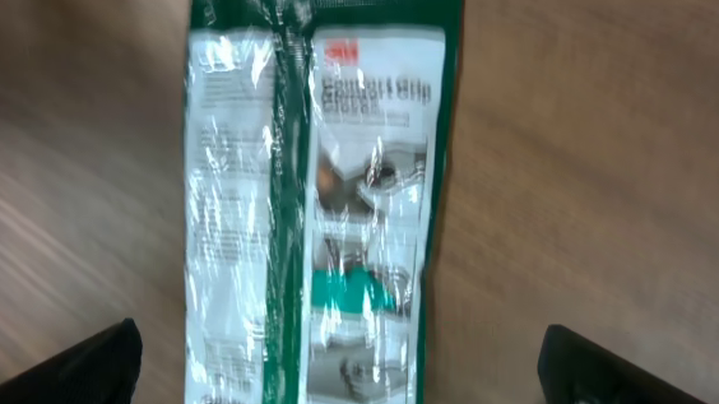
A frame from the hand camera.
distance from the point at (680, 83) to the package at (319, 194) is roughly 17 cm
distance from the point at (476, 35) to the point at (530, 166) is roughly 7 cm
distance from the point at (26, 338) to the point at (96, 386) is roughly 26 cm
distance from the point at (672, 51) to the point at (458, 75) is roughly 9 cm
Along the camera's viewing axis, the point at (680, 83) is 18 cm out.
The estimated depth of the point at (96, 386) from the camera is 8 cm.
Seen from the camera, the point at (530, 166) lies at a depth of 20 cm.
